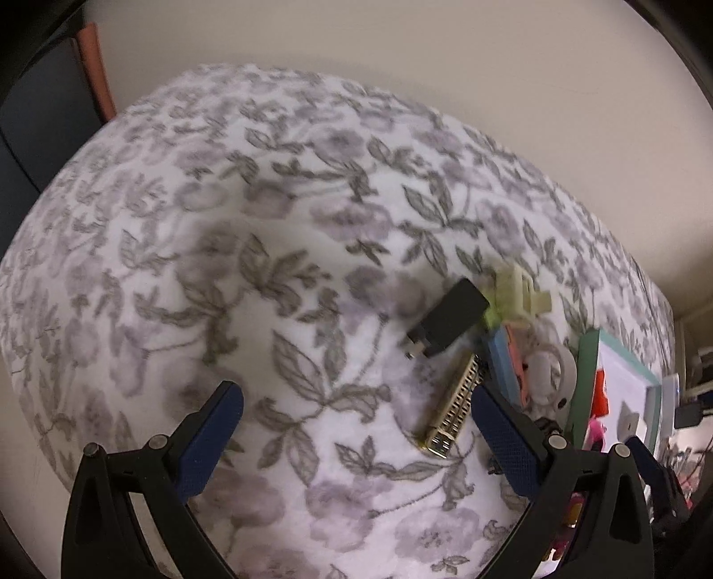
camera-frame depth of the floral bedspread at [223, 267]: 0.205 metres
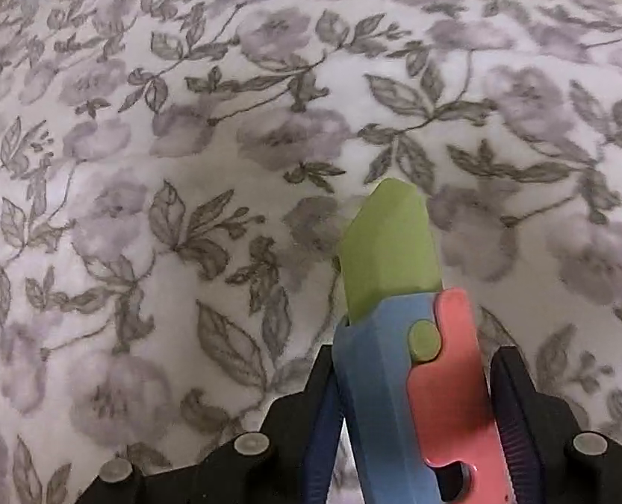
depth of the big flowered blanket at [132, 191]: 0.291 metres
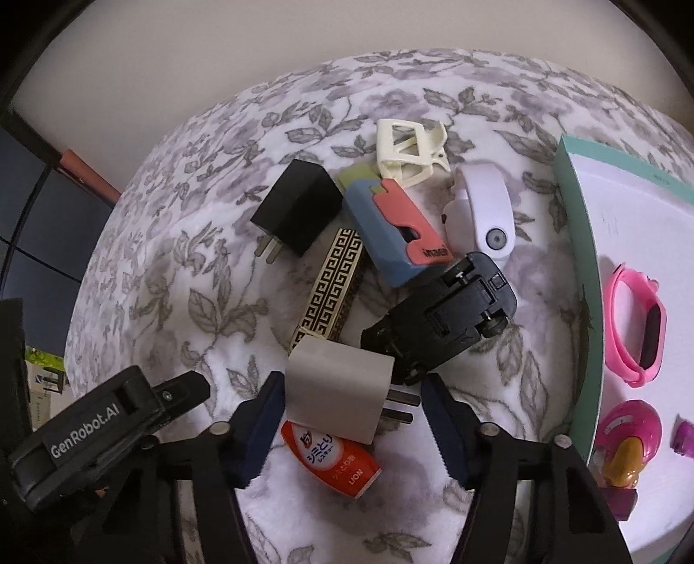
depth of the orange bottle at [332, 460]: 0.106 metres
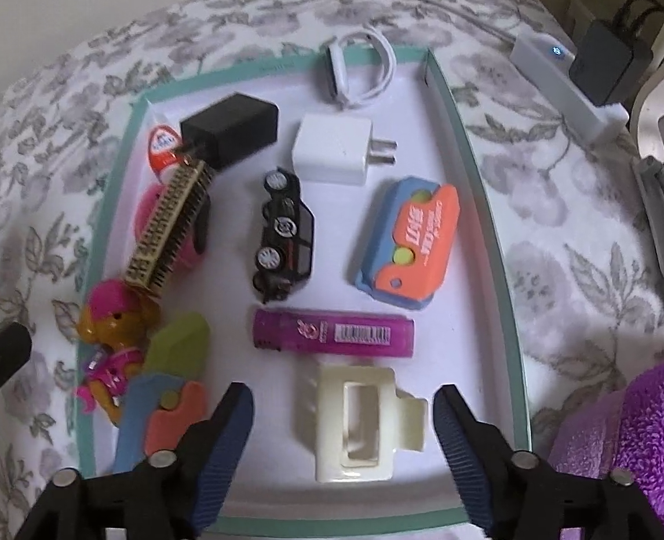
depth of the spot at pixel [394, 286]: 0.165 metres
